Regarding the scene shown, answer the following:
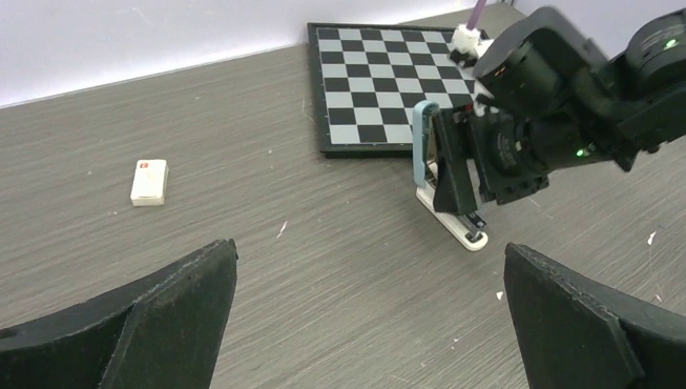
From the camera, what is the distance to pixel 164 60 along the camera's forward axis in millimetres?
678

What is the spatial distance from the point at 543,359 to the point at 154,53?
68.3cm

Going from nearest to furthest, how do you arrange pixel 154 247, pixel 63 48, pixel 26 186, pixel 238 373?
pixel 238 373 → pixel 154 247 → pixel 26 186 → pixel 63 48

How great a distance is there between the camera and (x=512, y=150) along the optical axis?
0.375 meters

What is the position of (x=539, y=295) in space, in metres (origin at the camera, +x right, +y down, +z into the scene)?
(0.051, 0.026, 0.114)

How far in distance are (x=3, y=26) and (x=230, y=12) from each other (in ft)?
0.892

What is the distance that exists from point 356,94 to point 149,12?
297mm

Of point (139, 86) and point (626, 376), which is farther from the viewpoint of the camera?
point (139, 86)

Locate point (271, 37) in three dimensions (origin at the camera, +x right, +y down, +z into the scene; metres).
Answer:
(-0.114, -0.254, 0.744)

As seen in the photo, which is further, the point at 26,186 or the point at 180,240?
the point at 26,186

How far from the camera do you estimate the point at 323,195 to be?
0.534 meters

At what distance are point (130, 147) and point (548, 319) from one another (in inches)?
21.77

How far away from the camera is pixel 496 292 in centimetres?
46.3

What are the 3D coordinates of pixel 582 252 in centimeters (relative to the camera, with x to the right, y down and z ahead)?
(27.9, 6.8, 50.5)

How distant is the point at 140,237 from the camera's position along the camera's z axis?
478mm

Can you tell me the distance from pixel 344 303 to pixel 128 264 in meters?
0.213

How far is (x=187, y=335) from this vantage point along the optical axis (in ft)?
0.372

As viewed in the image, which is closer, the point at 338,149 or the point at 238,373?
the point at 238,373

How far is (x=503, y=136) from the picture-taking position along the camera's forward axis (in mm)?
382

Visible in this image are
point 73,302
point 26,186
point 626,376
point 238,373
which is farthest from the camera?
point 26,186

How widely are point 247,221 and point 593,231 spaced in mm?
408

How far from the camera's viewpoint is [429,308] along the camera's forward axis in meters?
0.446

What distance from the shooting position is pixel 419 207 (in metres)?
0.534
